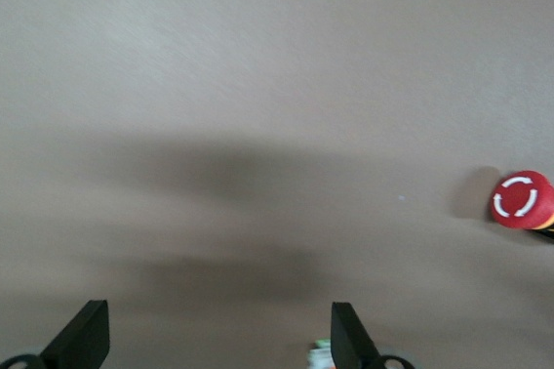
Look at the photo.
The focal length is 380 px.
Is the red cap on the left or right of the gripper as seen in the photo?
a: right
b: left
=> a
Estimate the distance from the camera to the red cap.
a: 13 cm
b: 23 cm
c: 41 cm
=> b
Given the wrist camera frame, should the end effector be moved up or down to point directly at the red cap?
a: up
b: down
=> a
